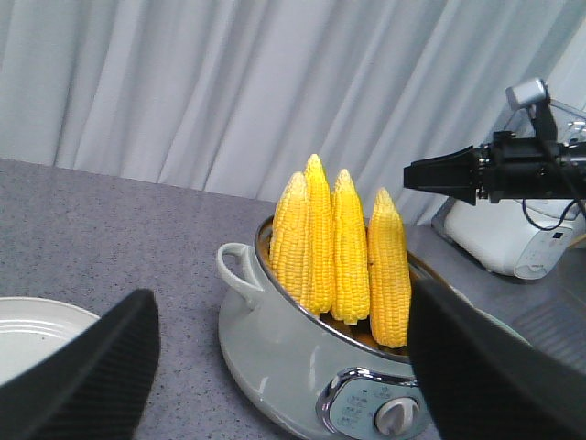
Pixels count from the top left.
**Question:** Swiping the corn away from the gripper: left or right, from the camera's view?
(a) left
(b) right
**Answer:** b

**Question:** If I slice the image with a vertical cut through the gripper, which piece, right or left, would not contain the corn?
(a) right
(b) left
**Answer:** b

